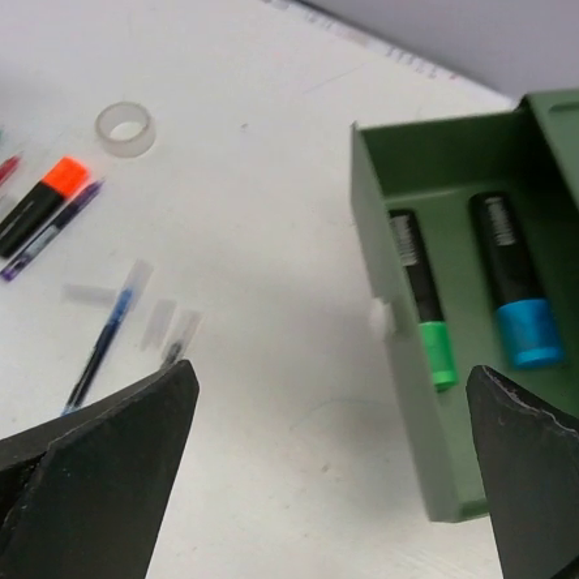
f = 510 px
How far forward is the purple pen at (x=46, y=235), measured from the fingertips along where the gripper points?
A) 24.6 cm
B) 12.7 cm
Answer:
A
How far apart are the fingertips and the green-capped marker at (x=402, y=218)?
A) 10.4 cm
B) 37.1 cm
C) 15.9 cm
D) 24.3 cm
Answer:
C
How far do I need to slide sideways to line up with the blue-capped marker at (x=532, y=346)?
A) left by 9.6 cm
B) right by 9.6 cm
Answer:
B
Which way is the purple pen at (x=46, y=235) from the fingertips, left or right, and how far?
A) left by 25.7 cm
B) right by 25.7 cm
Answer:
A
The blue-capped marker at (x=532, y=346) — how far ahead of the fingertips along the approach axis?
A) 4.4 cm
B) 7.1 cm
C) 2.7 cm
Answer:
B
